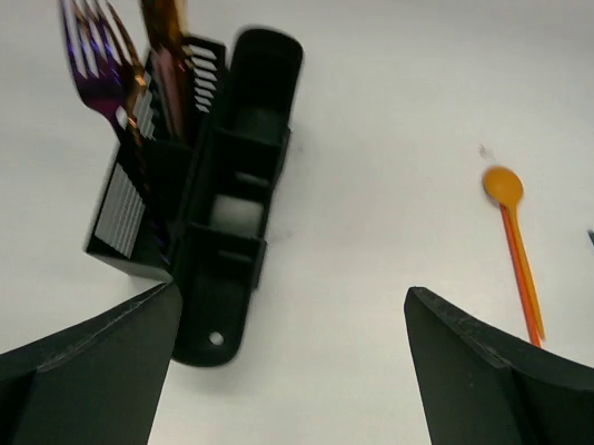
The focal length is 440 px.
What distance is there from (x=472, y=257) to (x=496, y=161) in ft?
0.35

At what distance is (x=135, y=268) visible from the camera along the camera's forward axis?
291 mm

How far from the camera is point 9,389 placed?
66 millimetres

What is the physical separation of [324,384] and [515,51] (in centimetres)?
40.8

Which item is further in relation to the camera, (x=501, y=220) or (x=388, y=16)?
(x=388, y=16)

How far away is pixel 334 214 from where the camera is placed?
40.1 cm

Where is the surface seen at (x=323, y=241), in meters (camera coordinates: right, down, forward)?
(0.024, 0.018, 0.393)

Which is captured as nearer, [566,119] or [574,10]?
[566,119]

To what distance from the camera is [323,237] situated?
1.292ft

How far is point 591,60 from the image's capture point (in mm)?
493

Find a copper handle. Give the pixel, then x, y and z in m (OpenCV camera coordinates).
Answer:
(162, 5), at (-0.075, -0.122, 0.250)

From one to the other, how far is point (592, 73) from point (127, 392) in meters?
0.58

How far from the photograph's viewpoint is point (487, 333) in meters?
0.10

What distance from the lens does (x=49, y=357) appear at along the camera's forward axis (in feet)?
0.28

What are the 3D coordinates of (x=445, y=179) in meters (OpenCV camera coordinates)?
(0.147, -0.042, 0.427)

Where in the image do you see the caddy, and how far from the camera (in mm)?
(229, 205), 385 mm

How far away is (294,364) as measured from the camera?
36.4cm

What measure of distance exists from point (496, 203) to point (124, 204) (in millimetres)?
344

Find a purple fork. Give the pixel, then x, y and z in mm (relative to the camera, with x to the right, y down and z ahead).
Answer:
(97, 86), at (-105, -71, 233)

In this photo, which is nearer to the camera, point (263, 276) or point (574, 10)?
point (263, 276)

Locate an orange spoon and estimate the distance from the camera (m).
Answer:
(503, 186), 0.428 m
